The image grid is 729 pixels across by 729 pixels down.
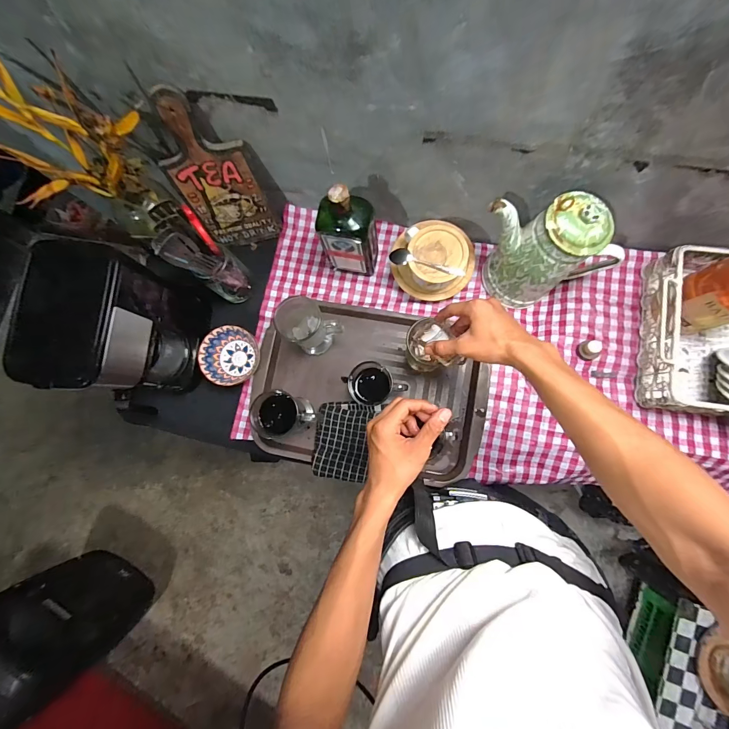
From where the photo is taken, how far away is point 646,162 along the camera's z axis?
0.438 metres

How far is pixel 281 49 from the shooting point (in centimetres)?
38.3

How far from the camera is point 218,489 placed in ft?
4.259

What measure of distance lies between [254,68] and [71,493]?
1.542 metres

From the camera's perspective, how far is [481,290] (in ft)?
2.173

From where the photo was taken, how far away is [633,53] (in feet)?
1.062

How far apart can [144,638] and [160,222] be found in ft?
4.591

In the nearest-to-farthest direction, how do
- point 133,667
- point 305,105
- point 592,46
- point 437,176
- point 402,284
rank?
point 592,46 → point 305,105 → point 437,176 → point 402,284 → point 133,667

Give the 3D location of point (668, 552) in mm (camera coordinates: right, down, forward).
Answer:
(251, 155, 283)

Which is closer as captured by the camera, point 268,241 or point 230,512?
point 268,241

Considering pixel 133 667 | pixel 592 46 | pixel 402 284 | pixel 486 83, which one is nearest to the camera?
pixel 592 46

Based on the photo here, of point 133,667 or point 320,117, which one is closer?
point 320,117

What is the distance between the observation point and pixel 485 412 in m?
0.625

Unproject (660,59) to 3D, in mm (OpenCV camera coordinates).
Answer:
(280, -289, 325)

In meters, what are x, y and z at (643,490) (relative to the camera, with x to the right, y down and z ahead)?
(0.239, 0.108, 0.294)

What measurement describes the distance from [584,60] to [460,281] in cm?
33.0

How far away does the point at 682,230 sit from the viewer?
55.0cm

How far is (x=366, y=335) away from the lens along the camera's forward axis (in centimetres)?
68.0

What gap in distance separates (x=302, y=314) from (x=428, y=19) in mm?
403

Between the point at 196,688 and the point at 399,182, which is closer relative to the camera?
the point at 399,182

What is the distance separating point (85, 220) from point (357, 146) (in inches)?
71.03

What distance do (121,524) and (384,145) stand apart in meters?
1.528

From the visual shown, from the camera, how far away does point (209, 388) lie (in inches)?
26.08
